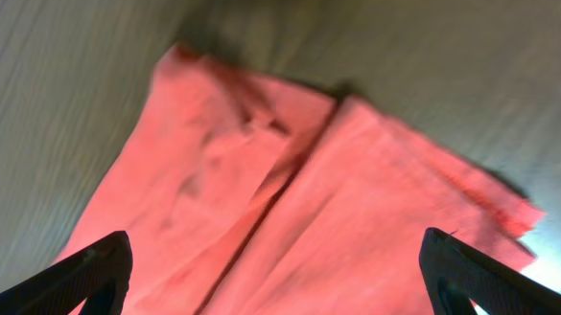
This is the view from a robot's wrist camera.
How deep is the red cloth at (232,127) relative to the fingertips, in the gripper's pointing direction (cm)? Tell me briefly. That'd be 9.4 centimeters.
How far should the hand move laterally to line up with the red cloth (cm)? Tell me briefly. It's 2.4 centimeters left.
